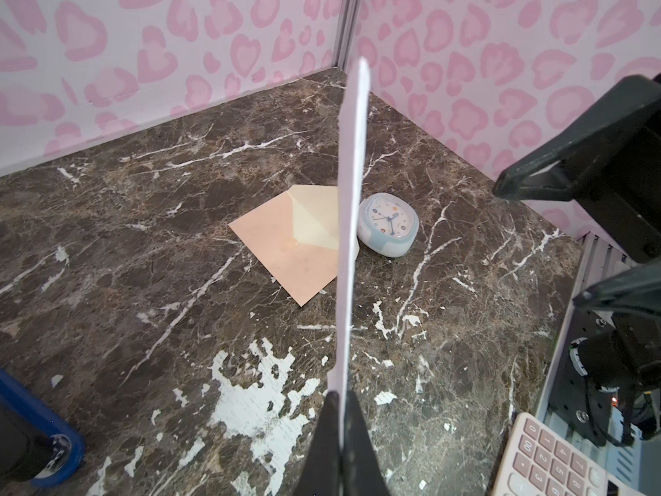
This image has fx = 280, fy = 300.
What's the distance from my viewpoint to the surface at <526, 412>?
33.8 centimetres

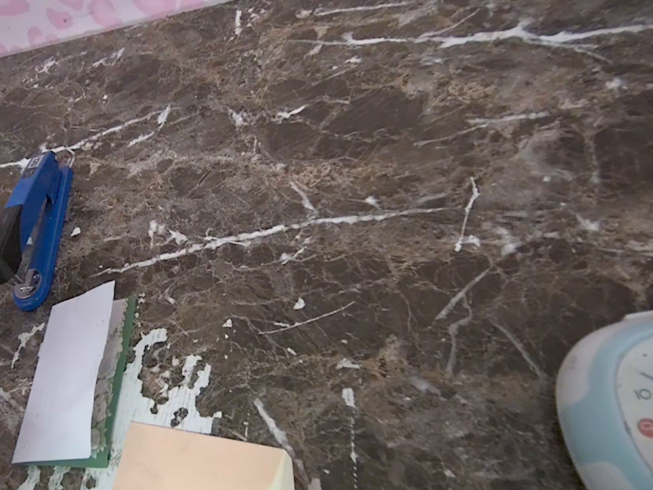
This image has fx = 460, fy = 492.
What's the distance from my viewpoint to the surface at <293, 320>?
31.6 centimetres

